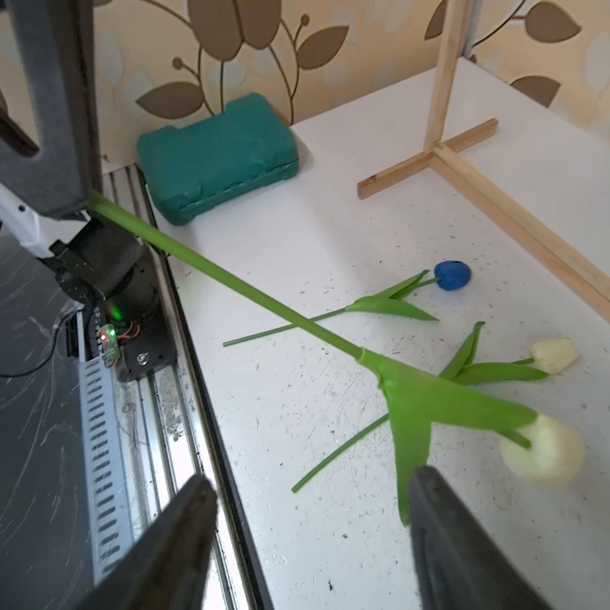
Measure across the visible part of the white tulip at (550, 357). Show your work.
Actual size ~ 4.8 cm
Endpoints: (534, 360), (578, 352)
Size in pixels = sqrt((578 - 534)**2 + (360 - 352)**2) = 45 px
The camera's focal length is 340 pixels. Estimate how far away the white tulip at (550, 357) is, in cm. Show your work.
Distance = focal length * actual size / size in pixels = 340 * 4.8 / 45 = 36.3 cm
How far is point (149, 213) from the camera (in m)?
0.579
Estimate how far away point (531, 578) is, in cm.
28.7
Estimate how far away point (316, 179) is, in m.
0.579
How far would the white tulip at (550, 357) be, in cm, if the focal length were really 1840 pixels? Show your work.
Distance = focal length * actual size / size in pixels = 1840 * 4.8 / 45 = 196.3 cm
